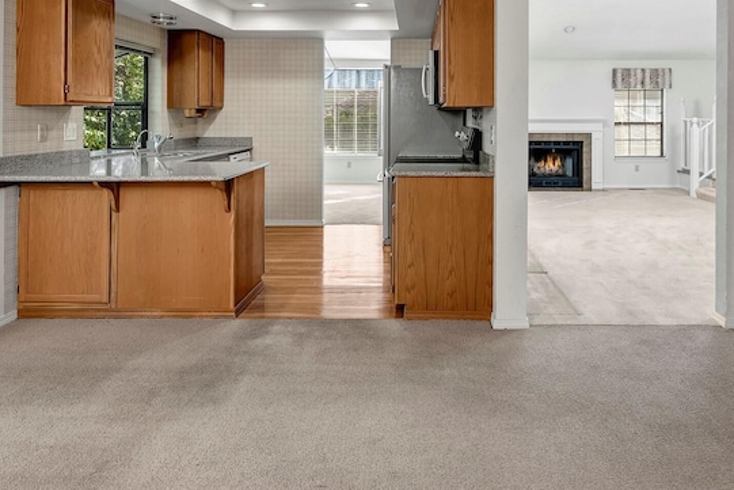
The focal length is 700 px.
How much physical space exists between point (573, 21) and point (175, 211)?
22.9 feet

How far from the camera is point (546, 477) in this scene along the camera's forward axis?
221 cm

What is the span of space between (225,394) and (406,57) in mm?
5448

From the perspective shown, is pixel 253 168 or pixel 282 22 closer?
pixel 253 168

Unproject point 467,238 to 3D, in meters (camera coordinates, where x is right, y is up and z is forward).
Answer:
(0.60, 0.04, 4.18)

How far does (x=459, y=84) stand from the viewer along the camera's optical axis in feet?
13.4

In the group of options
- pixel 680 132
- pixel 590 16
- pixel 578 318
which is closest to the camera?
pixel 578 318

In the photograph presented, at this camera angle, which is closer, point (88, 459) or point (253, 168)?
point (88, 459)

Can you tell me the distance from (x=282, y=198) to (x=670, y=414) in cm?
615

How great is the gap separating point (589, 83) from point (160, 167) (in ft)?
32.4

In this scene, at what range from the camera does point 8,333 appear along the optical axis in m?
3.94

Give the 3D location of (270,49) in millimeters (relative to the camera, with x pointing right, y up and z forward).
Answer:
(-1105, 2244, 8033)

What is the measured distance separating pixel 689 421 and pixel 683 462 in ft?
1.26

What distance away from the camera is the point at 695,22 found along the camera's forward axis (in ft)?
30.4

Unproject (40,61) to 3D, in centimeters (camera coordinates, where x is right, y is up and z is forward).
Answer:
(-193, 108, 417)

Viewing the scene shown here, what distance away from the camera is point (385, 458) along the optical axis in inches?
92.9

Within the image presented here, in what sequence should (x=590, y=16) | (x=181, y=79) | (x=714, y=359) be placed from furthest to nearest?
(x=590, y=16) → (x=181, y=79) → (x=714, y=359)

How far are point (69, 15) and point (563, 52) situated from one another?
30.5 ft

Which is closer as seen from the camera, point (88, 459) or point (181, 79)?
point (88, 459)

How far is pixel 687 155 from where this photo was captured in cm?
1238

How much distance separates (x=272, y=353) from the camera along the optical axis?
3.56 metres

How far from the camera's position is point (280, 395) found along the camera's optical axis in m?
2.95

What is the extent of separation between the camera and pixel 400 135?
695 centimetres
